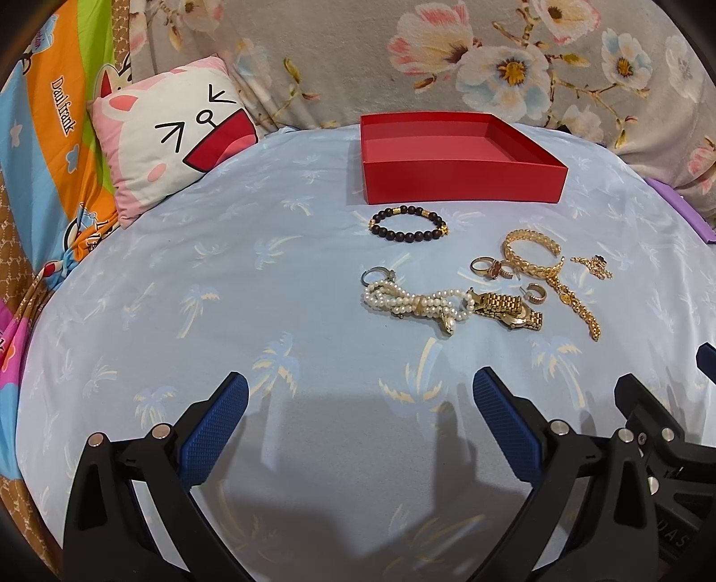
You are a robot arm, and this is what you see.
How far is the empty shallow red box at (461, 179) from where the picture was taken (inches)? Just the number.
9.9

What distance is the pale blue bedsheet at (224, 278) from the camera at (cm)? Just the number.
21.6

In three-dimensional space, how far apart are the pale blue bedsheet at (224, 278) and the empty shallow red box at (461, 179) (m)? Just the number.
0.246

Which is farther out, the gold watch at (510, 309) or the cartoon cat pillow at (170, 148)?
cartoon cat pillow

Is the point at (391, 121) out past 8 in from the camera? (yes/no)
Yes.

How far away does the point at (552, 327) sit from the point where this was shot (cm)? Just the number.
14.8

